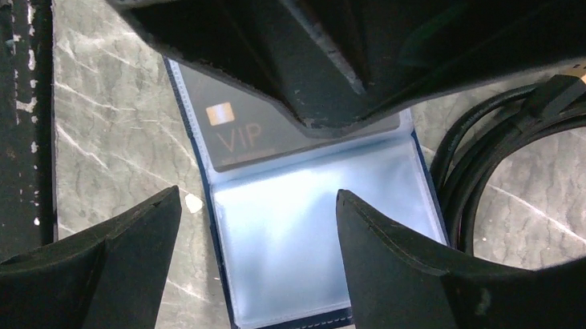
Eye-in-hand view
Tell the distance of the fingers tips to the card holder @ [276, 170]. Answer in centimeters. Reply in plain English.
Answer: Measured at the fingertips, my distance to the card holder @ [276, 170] is 2.2cm.
